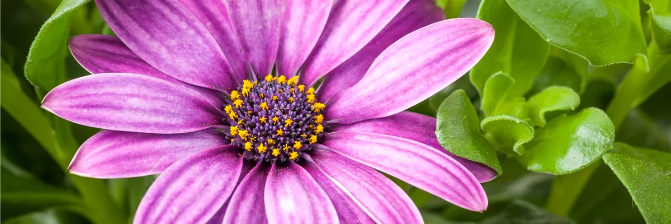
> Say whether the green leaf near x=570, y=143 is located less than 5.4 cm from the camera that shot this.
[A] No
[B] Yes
A
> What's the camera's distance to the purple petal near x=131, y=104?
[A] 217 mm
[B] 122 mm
B
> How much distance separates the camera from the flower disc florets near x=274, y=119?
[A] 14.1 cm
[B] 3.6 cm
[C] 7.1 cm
A
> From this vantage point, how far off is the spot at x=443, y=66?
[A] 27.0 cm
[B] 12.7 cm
B
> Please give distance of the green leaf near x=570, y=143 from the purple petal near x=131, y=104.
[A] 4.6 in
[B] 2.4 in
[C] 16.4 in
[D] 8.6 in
B
